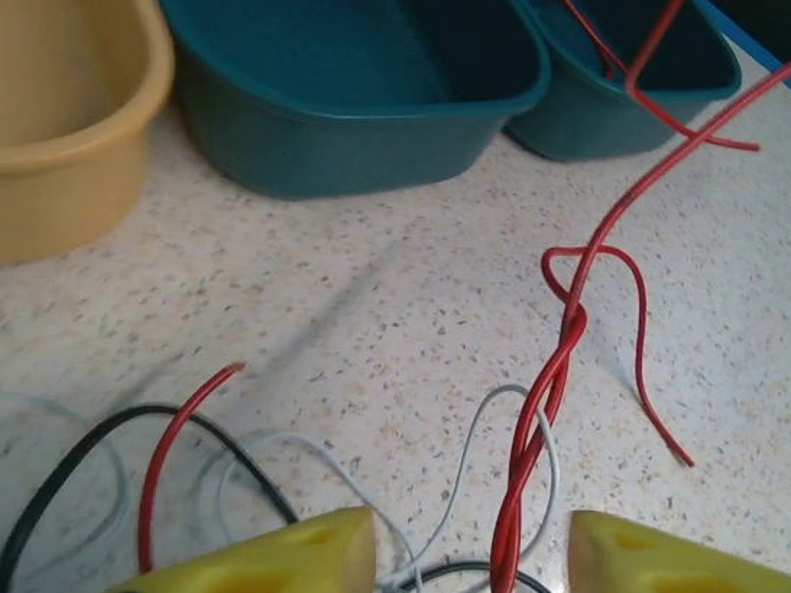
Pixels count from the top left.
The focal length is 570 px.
Compared with the fingertips, the yellow bowl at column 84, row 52 sits off to the side by 6.4 inches to the left.
In the gripper frame, the vertical correction needed to align with the yellow bowl is 2.8 inches up.
The along-axis distance from the fingertips to the yellow bowl works out to 7.5 inches.
